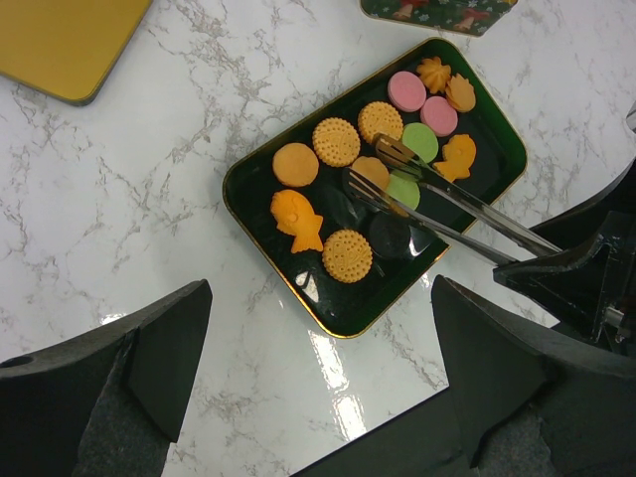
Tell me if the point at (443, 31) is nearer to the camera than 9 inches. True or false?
false
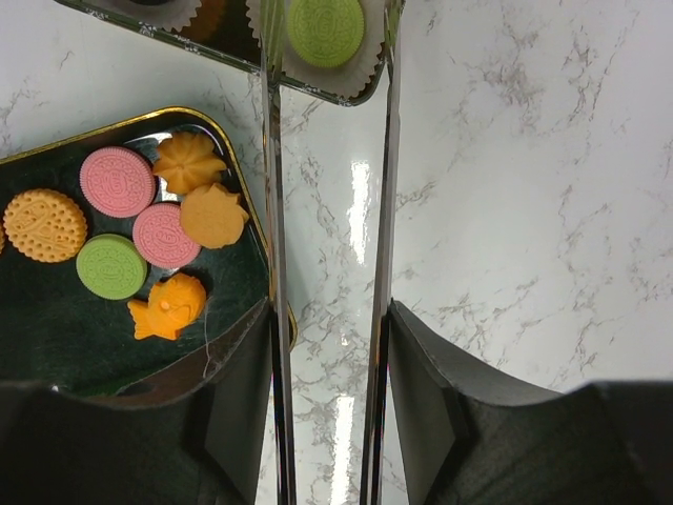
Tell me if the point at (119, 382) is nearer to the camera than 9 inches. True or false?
false
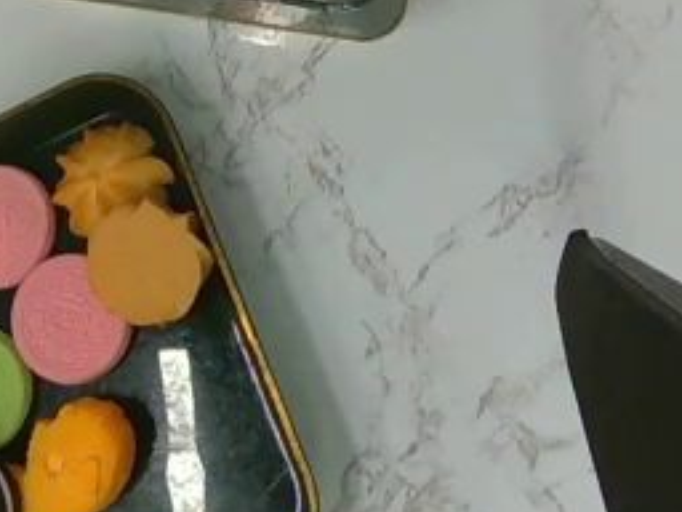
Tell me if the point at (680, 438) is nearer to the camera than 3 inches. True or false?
false
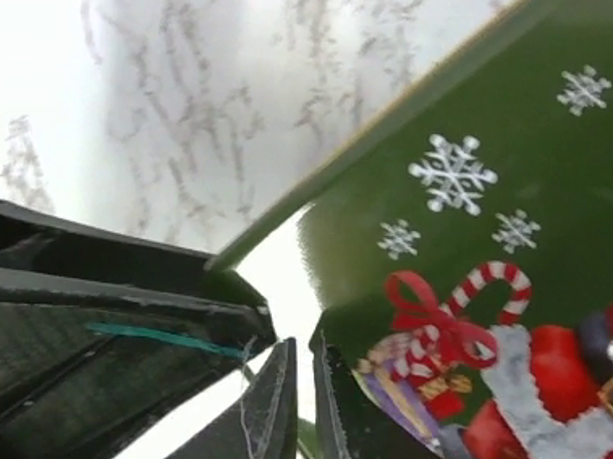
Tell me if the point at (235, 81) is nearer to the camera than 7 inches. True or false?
false
